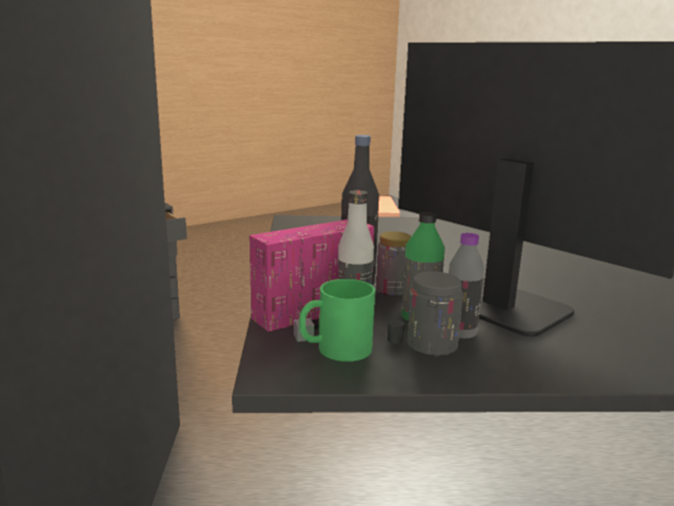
From the monitor @ <543, 156> to the jar @ <391, 263> it is 335 millimeters.
The camera's distance to the monitor @ <543, 156> comes out to 983 millimeters.
The estimated depth of the point at <384, 319> from the camera is 1037 millimeters.
The jar @ <391, 263> appears at a camera distance of 1116 millimeters.
